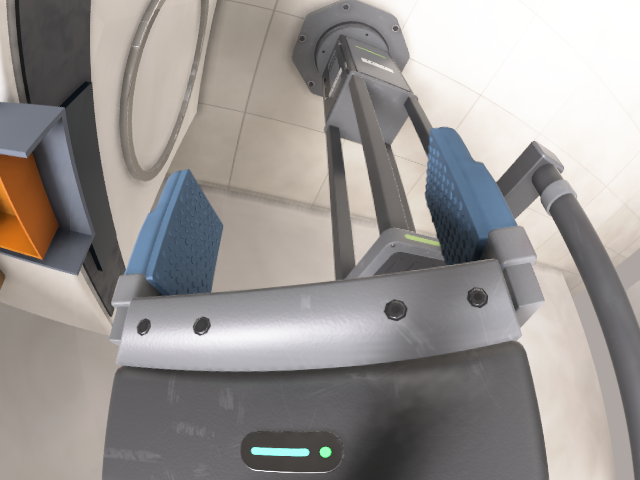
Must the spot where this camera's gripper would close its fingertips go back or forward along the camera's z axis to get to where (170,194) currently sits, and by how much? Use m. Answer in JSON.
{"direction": "back", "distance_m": 0.018}

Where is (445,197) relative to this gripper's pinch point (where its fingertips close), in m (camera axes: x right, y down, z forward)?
(0.046, 0.010, -0.026)

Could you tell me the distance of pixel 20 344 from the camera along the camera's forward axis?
2.362ft

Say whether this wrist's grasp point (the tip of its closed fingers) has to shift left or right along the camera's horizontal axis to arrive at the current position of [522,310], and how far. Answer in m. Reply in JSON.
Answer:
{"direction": "right", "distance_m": 0.052}

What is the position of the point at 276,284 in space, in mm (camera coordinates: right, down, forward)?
(-175, 179, 1266)

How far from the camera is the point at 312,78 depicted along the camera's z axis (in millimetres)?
1001

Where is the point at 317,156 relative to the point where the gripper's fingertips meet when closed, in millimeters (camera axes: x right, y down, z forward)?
(-8, -334, 1206)

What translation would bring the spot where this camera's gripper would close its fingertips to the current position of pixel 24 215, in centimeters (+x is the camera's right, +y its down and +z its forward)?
(-26.6, 0.2, 7.2)

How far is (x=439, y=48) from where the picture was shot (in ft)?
3.065

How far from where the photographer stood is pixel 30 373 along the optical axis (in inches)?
27.11

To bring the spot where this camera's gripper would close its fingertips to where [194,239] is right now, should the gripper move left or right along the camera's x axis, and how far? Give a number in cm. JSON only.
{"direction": "left", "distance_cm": 4.7}

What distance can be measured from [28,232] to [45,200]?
40 millimetres

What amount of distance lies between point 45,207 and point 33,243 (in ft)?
0.128

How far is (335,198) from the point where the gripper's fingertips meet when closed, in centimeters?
42.7

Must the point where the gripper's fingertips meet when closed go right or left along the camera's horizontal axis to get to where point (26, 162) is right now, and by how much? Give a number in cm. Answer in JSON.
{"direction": "left", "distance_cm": 25.3}

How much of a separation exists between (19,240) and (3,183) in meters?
0.117

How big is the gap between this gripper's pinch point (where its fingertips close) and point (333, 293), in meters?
0.072

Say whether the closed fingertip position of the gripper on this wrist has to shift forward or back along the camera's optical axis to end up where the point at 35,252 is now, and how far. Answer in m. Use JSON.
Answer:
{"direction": "forward", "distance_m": 0.112}

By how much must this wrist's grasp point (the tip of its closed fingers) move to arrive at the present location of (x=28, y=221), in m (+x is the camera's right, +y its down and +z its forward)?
(-0.270, 0.007, 0.081)

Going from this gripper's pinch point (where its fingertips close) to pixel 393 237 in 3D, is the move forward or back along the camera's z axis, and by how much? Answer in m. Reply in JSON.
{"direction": "forward", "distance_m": 0.189}
